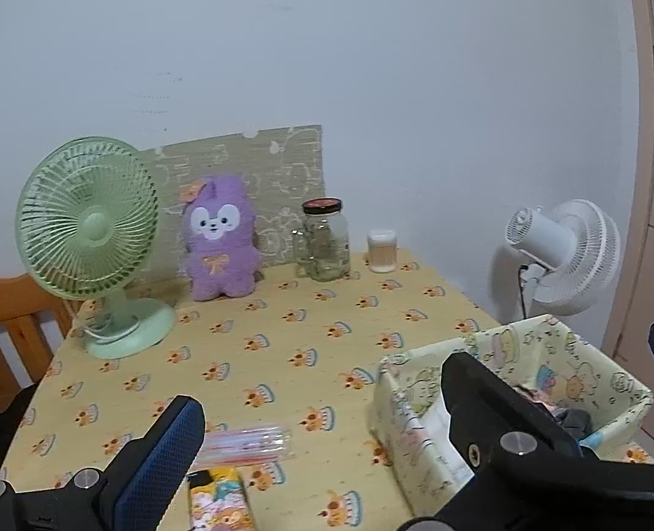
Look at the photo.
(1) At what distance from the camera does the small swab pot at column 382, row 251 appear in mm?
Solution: 699
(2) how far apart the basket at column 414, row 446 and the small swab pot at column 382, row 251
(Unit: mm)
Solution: 498
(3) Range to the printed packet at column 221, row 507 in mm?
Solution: 249
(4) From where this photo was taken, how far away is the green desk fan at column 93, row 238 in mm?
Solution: 408
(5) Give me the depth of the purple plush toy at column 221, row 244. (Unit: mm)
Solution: 636
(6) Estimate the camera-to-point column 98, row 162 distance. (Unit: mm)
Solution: 401
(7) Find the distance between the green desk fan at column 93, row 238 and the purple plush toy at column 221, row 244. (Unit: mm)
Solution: 254
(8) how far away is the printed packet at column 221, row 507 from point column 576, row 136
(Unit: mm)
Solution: 1147
